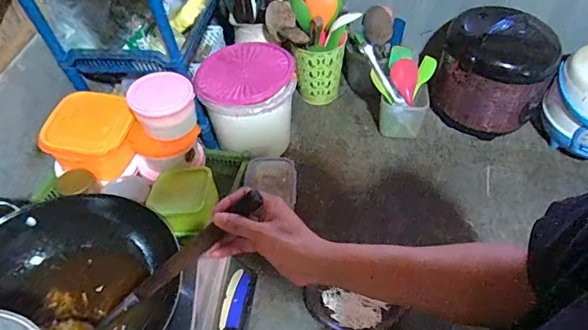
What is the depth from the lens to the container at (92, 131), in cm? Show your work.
Opposite edges: (38, 135), (128, 135)
Physical size across the line of sight ≈ 17.7 cm
Size in the image = 128 − 38 = 90 px
Focal length ≈ 430 px
Depth = focal length × physical size / size in the image = 430 × 17.7 / 90 = 84.6 cm
